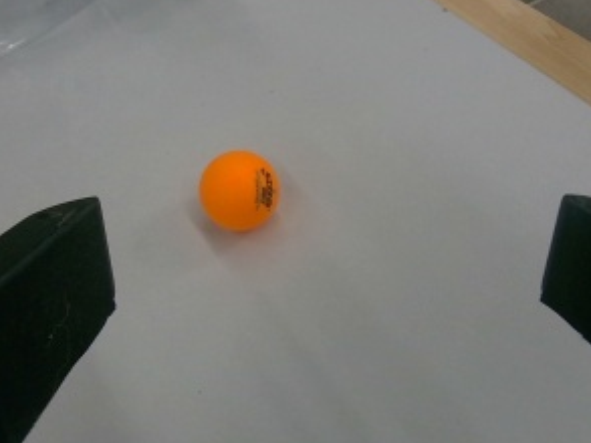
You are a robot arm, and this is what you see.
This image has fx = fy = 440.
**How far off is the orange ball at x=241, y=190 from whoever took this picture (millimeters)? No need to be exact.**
Approx. 205 mm.

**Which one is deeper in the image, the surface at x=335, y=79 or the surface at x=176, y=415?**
The surface at x=335, y=79.

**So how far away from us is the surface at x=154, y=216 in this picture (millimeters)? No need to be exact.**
Approx. 235 mm.

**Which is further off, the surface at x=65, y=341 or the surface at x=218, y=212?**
The surface at x=218, y=212.

